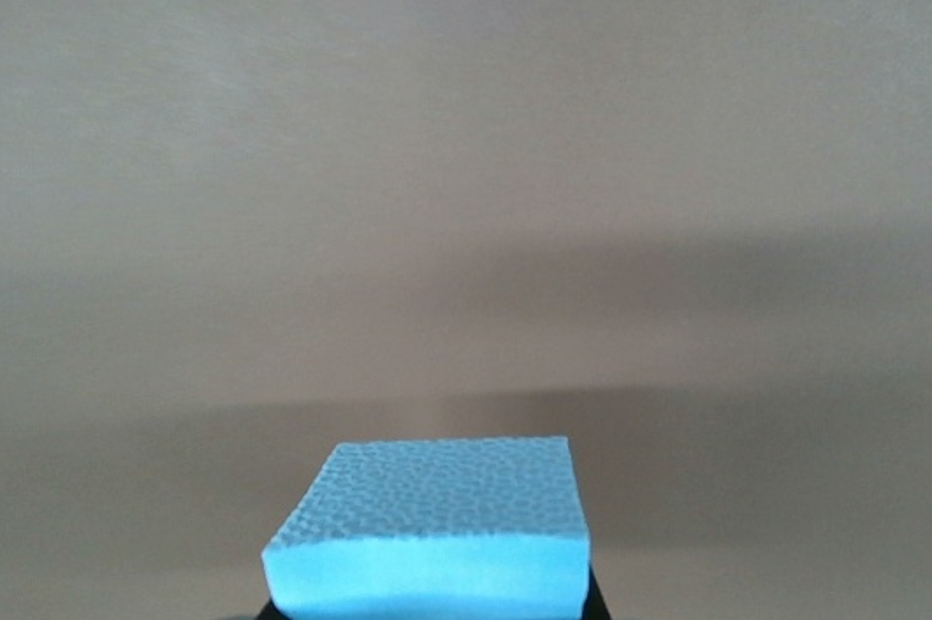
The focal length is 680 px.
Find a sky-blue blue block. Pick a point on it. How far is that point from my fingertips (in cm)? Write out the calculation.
Where the fingertips would meet: at (450, 585), depth ≈ 16.4 cm
Sky-blue blue block: at (426, 568), depth ≈ 11.7 cm
Forward = object depth - fingertip depth = 11.7 - 16.4 = -4.7 cm
Right of the fingertips ≈ -0.1 cm
Down from the fingertips ≈ -2.0 cm
Straight-line distance = sqrt(forward^2 + right^2 + down^2) = sqrt((-4.7)^2 + (-0.1)^2 + (-2.0)^2) = 5.1 cm
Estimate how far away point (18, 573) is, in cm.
28.3
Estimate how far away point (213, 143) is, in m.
0.243
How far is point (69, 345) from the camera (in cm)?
26.0
